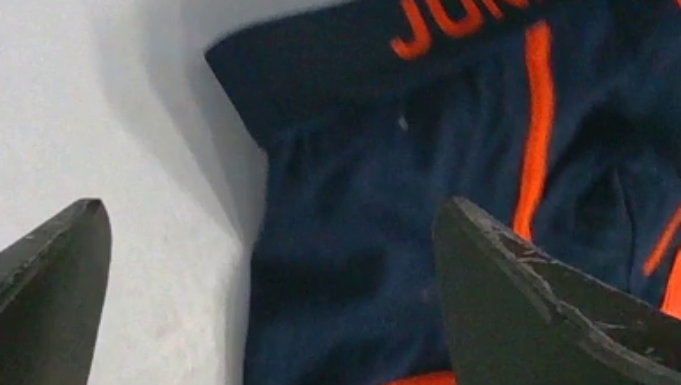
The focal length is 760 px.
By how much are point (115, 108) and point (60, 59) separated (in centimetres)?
2.0

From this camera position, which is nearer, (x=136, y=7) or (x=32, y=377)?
(x=32, y=377)

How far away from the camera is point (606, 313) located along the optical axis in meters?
0.09

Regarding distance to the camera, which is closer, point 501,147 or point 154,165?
point 154,165

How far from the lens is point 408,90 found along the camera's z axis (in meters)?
0.23

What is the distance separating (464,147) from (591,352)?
0.549ft

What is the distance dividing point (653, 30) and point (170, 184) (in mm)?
197

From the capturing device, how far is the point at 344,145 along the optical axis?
219mm

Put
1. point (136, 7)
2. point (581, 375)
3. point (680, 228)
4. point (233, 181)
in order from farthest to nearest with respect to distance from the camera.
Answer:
1. point (680, 228)
2. point (233, 181)
3. point (136, 7)
4. point (581, 375)

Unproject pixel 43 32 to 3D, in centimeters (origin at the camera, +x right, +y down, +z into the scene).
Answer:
(-7.1, -3.8, 17.3)

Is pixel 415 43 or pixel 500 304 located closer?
pixel 500 304

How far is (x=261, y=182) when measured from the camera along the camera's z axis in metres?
0.23

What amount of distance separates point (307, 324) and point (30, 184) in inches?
3.88

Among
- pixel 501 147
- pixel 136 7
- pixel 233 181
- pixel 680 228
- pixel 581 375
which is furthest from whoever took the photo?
pixel 680 228

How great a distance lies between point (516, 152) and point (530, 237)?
0.153 feet

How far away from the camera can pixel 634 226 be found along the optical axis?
0.33 meters

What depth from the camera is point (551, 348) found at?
8.9 centimetres

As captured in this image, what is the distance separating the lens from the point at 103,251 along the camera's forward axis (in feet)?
0.46

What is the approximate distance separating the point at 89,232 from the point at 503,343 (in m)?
0.07

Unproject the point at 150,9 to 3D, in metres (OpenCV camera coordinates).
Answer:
(-0.049, -0.047, 0.188)

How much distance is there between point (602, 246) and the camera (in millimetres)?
324

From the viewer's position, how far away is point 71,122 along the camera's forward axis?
185mm

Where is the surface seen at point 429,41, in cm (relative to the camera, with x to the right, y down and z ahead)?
(2.6, -4.6, 22.8)
